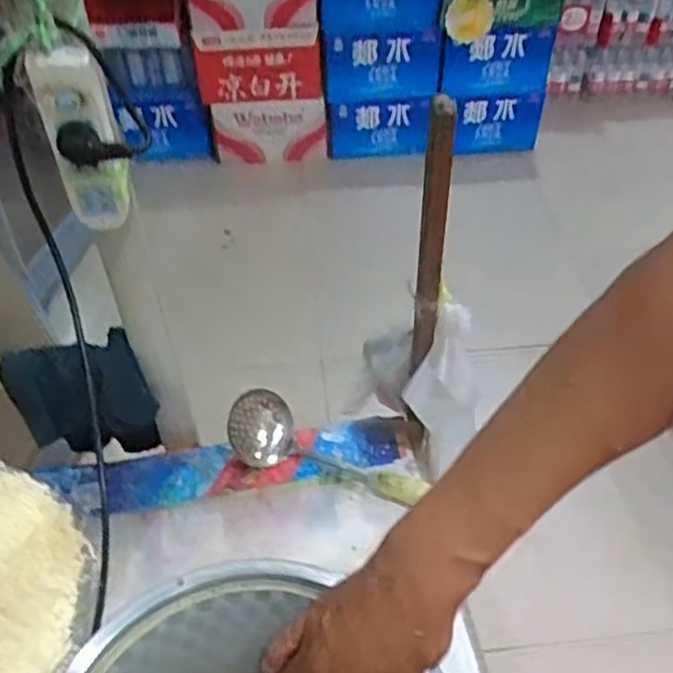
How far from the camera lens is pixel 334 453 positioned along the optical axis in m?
1.030

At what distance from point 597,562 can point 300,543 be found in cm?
76.7

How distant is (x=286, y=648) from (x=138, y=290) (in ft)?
1.663

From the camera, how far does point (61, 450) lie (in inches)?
41.70

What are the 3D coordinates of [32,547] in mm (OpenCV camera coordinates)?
(-337, 235, 768)

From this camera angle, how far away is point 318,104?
2372mm

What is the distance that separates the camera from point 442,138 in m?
0.694

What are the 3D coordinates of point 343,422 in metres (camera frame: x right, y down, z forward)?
(0.011, 0.134, 1.068)

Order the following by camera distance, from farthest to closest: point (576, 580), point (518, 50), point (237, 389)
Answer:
1. point (518, 50)
2. point (237, 389)
3. point (576, 580)

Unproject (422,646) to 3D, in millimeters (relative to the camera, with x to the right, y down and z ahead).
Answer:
(44, 160, 347)

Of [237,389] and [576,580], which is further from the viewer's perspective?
[237,389]

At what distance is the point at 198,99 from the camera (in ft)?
7.715

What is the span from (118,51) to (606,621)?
2103 millimetres

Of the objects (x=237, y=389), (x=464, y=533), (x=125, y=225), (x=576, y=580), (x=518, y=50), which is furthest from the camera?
(x=518, y=50)

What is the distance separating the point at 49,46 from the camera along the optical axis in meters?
0.603

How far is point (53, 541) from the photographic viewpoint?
2.593 feet

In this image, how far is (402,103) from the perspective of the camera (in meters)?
2.375

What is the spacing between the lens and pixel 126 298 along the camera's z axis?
32.85 inches

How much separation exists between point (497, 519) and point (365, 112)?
2193 millimetres

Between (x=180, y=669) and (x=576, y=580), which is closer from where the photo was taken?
(x=180, y=669)

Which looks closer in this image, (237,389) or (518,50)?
(237,389)

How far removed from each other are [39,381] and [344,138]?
70.09 inches

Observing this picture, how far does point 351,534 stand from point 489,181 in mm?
1900
